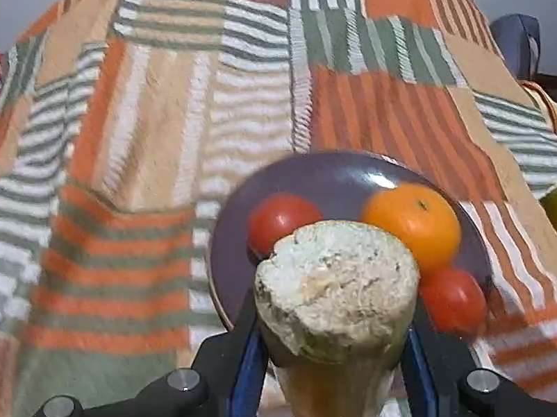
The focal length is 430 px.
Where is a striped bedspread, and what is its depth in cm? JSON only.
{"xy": [39, 264], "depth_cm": 21.4}
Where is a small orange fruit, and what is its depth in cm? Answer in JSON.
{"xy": [417, 214], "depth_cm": 26.4}
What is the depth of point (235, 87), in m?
0.41
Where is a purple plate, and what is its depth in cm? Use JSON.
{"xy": [336, 180], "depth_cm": 32.9}
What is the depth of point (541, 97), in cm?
55.9
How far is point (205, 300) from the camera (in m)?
0.25
